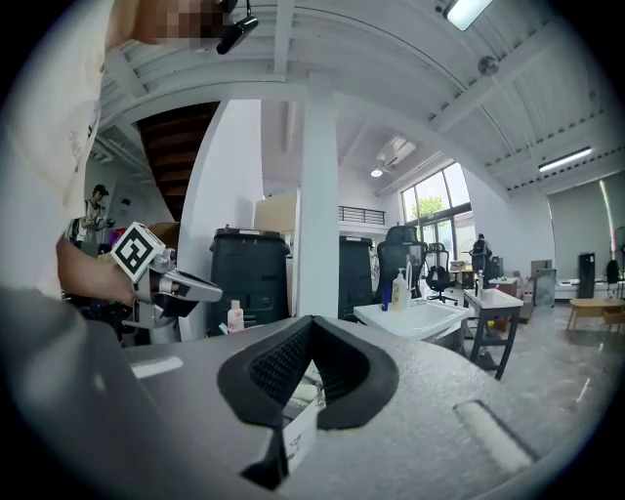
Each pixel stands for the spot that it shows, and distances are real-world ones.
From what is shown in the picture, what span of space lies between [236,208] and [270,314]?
146.8 centimetres

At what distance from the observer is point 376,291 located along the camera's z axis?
1.308 m

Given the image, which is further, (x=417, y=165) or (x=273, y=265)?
(x=417, y=165)

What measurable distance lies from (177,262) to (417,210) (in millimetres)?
7445

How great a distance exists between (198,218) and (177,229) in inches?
6.85

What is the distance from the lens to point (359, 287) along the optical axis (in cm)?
114.2

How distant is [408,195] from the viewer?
19.622 ft

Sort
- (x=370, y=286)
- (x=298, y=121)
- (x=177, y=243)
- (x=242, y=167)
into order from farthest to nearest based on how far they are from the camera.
(x=298, y=121) > (x=242, y=167) > (x=370, y=286) > (x=177, y=243)

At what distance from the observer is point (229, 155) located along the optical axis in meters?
1.296

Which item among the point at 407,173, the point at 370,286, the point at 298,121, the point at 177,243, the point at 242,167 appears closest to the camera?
the point at 177,243

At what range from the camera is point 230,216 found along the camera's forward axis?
1.584m

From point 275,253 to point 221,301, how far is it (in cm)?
49.5

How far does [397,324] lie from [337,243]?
21.97 inches

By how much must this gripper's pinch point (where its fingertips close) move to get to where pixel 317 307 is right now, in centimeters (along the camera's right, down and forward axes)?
(3.2, 25.8, 62.5)

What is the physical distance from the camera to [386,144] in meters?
4.616

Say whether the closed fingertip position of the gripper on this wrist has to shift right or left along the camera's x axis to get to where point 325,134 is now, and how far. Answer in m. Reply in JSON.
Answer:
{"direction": "right", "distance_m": 0.091}

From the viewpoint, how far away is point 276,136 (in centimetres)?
516.6

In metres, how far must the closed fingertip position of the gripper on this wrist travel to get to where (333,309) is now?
0.709

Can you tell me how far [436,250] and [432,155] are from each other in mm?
4319

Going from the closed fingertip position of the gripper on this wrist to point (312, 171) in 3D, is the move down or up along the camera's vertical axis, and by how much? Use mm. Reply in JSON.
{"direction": "up", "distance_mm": 488}

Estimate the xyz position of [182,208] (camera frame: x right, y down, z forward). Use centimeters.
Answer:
(-226.4, -66.9, 202.0)

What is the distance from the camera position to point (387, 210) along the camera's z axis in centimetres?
654.3

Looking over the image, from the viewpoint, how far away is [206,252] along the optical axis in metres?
1.058

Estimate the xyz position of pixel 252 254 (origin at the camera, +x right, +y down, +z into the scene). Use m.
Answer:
(-0.406, 0.049, 0.947)

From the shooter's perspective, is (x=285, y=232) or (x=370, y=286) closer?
(x=370, y=286)

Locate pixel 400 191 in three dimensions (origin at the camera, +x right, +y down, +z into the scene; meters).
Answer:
(4.234, -2.666, 6.280)
